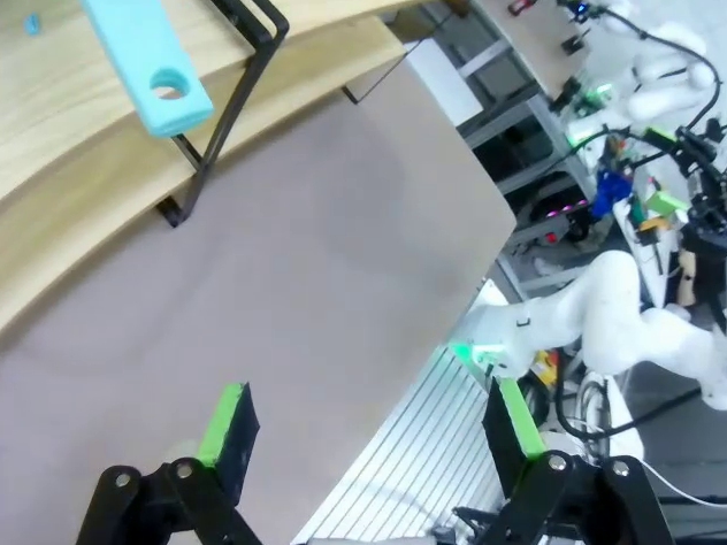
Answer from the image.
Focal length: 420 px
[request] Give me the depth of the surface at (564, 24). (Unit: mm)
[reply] roughly 1856 mm
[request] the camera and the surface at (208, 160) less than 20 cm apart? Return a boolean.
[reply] false
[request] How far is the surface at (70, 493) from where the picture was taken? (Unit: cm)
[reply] roughly 36.1 cm
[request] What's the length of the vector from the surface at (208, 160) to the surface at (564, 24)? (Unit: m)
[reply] roughly 2.337 m
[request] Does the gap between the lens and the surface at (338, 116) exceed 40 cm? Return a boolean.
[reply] true
